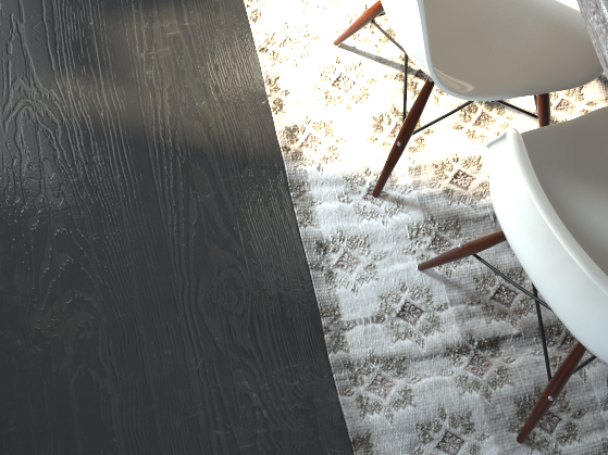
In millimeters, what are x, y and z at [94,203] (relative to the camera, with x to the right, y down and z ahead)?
(-436, -50, 2005)

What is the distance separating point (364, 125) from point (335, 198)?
19 cm

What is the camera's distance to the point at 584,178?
5.43ft

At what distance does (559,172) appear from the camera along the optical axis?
1.65 m

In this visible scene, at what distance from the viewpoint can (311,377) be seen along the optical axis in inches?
74.8

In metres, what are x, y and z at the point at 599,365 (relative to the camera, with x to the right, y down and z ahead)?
(0.59, 0.28, 1.95)

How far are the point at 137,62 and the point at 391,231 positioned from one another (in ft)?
2.24

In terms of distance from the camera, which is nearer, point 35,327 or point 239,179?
point 35,327

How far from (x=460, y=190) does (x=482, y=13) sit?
44cm

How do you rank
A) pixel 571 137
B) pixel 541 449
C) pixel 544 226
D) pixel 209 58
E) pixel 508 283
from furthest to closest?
pixel 209 58 → pixel 508 283 → pixel 541 449 → pixel 571 137 → pixel 544 226

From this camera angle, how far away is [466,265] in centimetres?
201

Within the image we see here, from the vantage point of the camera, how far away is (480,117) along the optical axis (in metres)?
2.15

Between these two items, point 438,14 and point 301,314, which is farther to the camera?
point 301,314

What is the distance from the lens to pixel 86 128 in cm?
207

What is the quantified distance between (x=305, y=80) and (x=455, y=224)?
47 centimetres

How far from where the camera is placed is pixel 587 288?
1.29 metres

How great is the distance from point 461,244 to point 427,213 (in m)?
0.22

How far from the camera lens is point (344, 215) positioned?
2031 mm

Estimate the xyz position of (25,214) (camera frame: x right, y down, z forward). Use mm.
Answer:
(-572, -27, 1983)

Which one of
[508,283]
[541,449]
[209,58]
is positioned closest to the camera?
[541,449]

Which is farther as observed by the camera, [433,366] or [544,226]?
[433,366]

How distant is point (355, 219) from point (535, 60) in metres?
0.52

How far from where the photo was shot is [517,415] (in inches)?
74.6
